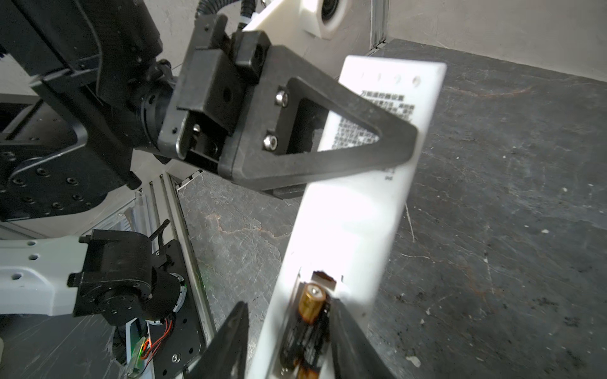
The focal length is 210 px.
Is the remote control at (355,213) still farther away than 1 cm along the line the tool tip is pointing?
Yes.
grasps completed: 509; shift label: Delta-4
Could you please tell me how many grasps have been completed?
A total of 509 grasps have been completed.
How far apart are the fingertips and the battery at (308,315)? Use centimetres. Reply in plain English.
The battery at (308,315) sits 1.1 cm from the gripper's fingertips.
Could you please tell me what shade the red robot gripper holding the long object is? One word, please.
Black
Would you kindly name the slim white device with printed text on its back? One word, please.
Remote
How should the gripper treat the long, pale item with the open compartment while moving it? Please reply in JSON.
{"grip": "gentle but firm, on the sides of the casing", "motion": "slow and steady", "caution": "keep the open compartment from tipping so nothing falls out"}
